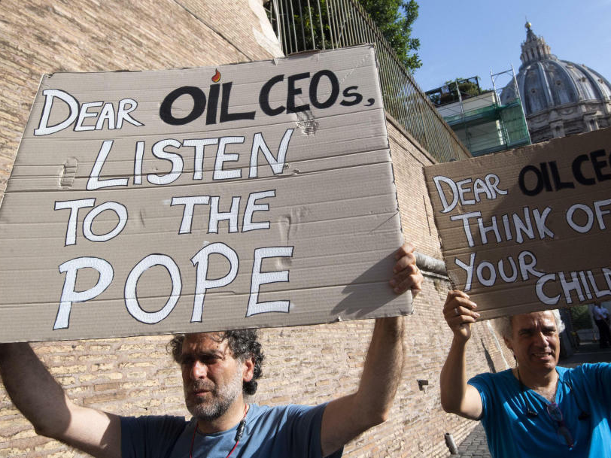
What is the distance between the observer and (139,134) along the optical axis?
5.68 feet

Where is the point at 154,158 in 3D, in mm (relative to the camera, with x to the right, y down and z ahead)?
(-530, -249, 1678)

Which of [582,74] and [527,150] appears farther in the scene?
[582,74]

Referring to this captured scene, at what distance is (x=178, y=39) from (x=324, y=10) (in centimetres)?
927

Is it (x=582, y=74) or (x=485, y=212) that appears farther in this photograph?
(x=582, y=74)

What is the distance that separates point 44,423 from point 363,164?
139 cm

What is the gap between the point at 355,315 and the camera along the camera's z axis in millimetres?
1382

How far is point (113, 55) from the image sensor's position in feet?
15.5

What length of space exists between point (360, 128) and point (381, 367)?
2.70ft

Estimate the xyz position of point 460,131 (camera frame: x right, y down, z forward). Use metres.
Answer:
(8.68, -5.42, 25.82)

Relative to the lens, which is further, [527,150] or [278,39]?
[278,39]

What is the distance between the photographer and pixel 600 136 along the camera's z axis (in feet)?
6.79

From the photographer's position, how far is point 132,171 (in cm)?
166

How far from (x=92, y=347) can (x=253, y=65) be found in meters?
2.63

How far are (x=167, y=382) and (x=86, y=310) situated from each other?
2624 millimetres

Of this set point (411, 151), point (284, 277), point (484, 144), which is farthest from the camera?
point (484, 144)

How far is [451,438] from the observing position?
726 centimetres

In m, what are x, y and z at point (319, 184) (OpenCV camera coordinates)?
(0.05, -0.15, 1.58)

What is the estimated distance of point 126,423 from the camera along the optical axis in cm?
179

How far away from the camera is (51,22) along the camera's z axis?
427 centimetres

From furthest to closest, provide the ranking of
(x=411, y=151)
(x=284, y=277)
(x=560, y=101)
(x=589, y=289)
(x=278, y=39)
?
(x=560, y=101) > (x=411, y=151) > (x=278, y=39) > (x=589, y=289) > (x=284, y=277)

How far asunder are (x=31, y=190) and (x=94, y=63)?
3.39 meters

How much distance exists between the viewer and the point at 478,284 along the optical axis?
192 centimetres
